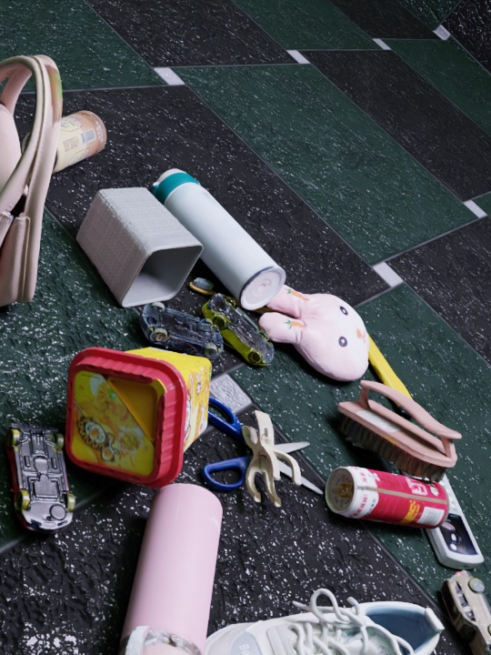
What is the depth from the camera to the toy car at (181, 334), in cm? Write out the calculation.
Opposite edges: (139, 318), (223, 347)
Actual size across the view ≈ 10.0 cm
Size in the image = √((223 − 139)² + (347 − 318)²) = 89 px
Focal length ≈ 830 px
Depth = focal length × actual size / size in the image = 830 × 10.0 / 89 = 93.3 cm
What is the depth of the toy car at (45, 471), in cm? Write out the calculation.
Opposite edges: (31, 425), (49, 532)
Actual size across the view ≈ 9.2 cm
Size in the image = √((49 − 31)² + (532 − 425)²) = 109 px
Depth = focal length × actual size / size in the image = 830 × 9.2 / 109 = 70.1 cm
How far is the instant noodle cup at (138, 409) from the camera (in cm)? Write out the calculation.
Opposite edges: (66, 417), (208, 417)
Actual size across the view ≈ 13.1 cm
Size in the image = 208 − 66 = 142 px
Depth = focal length × actual size / size in the image = 830 × 13.1 / 142 = 76.6 cm
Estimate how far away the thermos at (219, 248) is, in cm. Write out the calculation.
Opposite edges: (157, 178), (273, 298)
Actual size across the view ≈ 21.1 cm
Size in the image = √((273 − 157)² + (298 − 178)²) = 167 px
Depth = focal length × actual size / size in the image = 830 × 21.1 / 167 = 104.9 cm
